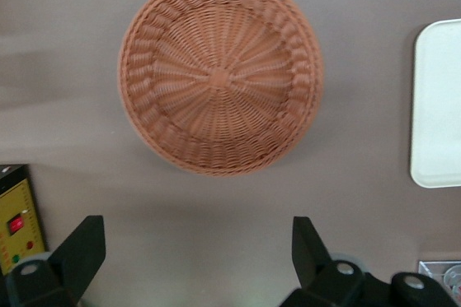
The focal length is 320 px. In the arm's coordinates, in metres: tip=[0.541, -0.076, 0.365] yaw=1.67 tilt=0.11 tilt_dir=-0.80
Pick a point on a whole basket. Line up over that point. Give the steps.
Whole basket: pixel (221, 67)
Spot straight below the gripper: (234, 100)
Error right in the picture ~ -0.020 m
Error up in the picture ~ 0.052 m
Picture right, in the arm's axes = (cos(yaw), sin(yaw)) = (cos(1.67), sin(1.67)) = (-0.099, 0.995)
Picture up, in the arm's axes = (-sin(yaw), cos(yaw)) = (-0.995, -0.099)
Move = error right * picture right + error up * picture up = -0.020 * (-0.099, 0.995) + 0.052 * (-0.995, -0.099) = (-0.050, -0.025) m
New position = tip + move = (0.541, -0.076) + (-0.050, -0.025) = (0.491, -0.101) m
Length of the move = sqrt((-0.050)**2 + (-0.025)**2) = 0.056 m
Lined up already (within 0.02 m)? 0.056 >= 0.02, so no
